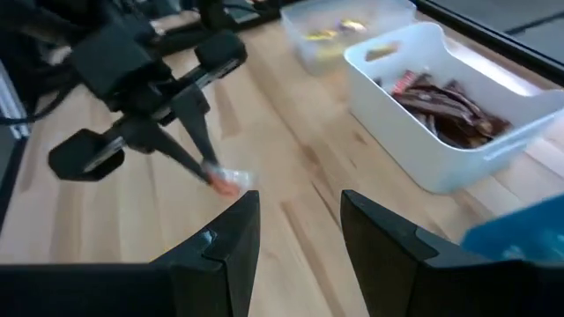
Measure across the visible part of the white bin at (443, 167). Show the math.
Real size ~ 19.9 cm
Edge pixels: (392, 32), (509, 158)
Apparent size = sqrt((509 - 392)**2 + (158 - 32)**2) = 172 px
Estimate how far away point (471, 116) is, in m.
0.277
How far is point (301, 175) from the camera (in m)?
0.339
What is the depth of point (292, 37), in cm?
48.0
